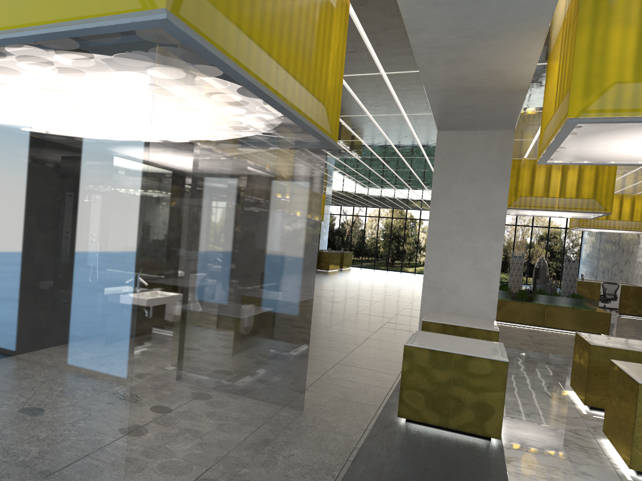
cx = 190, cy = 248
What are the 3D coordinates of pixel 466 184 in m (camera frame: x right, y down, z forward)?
(6.49, -1.51, 12.61)

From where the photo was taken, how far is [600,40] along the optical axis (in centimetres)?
606

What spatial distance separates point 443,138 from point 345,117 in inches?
108

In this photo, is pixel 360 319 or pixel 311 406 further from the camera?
pixel 360 319

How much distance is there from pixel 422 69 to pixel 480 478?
6007mm

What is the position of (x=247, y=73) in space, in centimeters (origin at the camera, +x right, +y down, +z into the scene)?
(49, -152, 463)

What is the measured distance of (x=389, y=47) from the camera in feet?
30.1

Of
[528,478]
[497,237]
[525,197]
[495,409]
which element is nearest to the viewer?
[528,478]

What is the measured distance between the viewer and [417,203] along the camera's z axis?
139 ft

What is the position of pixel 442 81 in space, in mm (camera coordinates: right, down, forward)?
(4249, -2828, 9023)

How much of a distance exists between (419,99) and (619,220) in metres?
21.1

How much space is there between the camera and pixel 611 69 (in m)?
6.01

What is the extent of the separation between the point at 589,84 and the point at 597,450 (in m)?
4.81

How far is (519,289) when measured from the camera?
21.0m

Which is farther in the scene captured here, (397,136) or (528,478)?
(397,136)

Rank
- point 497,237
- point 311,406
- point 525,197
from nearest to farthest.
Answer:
1. point 311,406
2. point 497,237
3. point 525,197

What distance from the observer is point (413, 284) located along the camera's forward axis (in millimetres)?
35225

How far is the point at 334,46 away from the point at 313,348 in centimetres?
728

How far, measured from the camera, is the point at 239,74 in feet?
14.6

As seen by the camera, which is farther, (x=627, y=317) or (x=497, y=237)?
(x=627, y=317)

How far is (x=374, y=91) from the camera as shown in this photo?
1186 centimetres

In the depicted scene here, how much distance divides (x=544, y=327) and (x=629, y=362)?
13.3 metres

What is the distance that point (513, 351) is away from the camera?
14.1 m
